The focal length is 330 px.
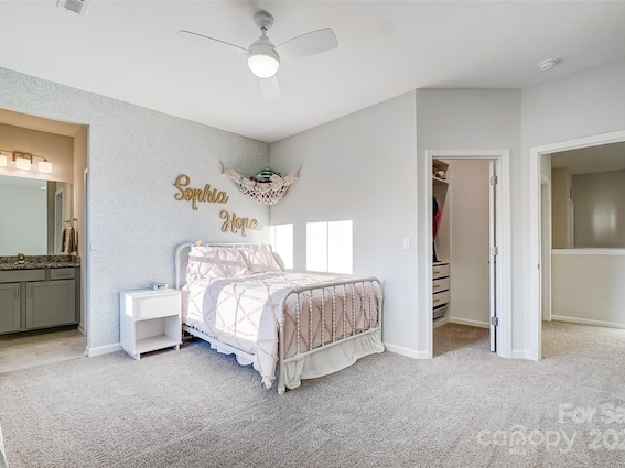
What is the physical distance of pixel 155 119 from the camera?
4021 mm

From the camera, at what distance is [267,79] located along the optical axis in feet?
8.45

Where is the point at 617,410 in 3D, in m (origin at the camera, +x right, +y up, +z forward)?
(2.14, -1.24, 2.29)

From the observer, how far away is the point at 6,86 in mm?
3130

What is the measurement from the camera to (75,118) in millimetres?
3484

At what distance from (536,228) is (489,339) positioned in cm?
140

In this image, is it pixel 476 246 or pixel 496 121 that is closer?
pixel 496 121

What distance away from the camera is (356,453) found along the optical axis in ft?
6.15

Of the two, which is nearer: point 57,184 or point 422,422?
point 422,422

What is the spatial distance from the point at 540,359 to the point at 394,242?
183cm

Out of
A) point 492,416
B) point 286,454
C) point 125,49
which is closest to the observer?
point 286,454

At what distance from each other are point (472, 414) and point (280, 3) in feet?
9.95

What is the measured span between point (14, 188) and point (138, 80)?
2610mm

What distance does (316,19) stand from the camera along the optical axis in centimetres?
234

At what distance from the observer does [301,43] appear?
7.10 feet

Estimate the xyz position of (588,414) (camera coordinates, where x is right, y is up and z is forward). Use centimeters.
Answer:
(189, -124, 224)

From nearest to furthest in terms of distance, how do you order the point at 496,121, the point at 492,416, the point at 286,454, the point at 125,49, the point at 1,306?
the point at 286,454 → the point at 492,416 → the point at 125,49 → the point at 496,121 → the point at 1,306

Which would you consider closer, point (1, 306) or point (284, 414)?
point (284, 414)

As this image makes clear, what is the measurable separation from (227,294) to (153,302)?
0.92 meters

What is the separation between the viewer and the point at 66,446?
6.50 ft

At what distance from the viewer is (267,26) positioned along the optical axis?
236 cm

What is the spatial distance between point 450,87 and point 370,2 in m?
1.61

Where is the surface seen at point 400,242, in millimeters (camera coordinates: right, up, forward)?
(949, -94, 3560)
